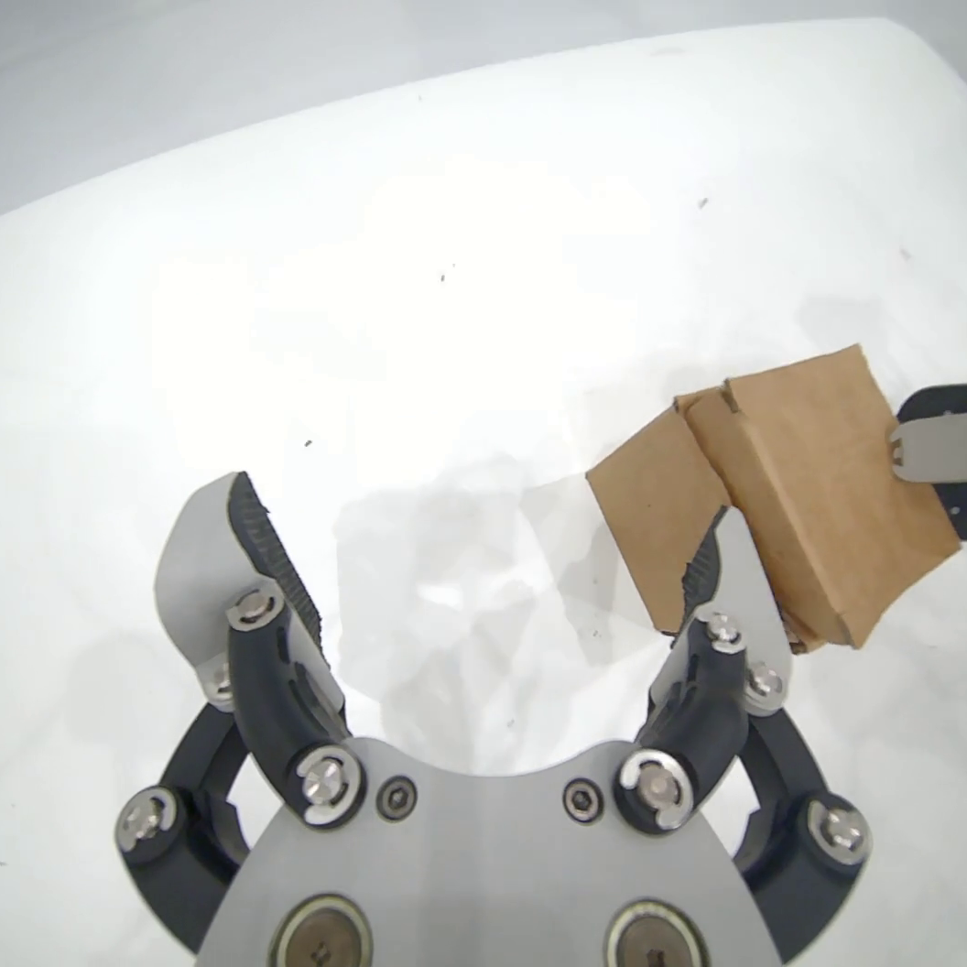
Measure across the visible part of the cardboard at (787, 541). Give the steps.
Real size: about 8.2 cm
Endpoints: (716, 387), (833, 641)
Size in the image = sqrt((833 - 716)^2 + (641 - 387)^2) = 280 px
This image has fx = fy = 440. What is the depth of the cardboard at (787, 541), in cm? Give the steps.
Distance from the camera = focal length * real size / size in the image = 440 * 8.2 / 280 = 12.9 cm
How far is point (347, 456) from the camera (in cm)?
19.7
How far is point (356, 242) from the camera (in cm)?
22.5
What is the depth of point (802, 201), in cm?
28.1
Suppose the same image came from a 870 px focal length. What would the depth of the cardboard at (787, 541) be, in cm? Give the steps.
Distance from the camera = focal length * real size / size in the image = 870 * 8.2 / 280 = 25.5 cm
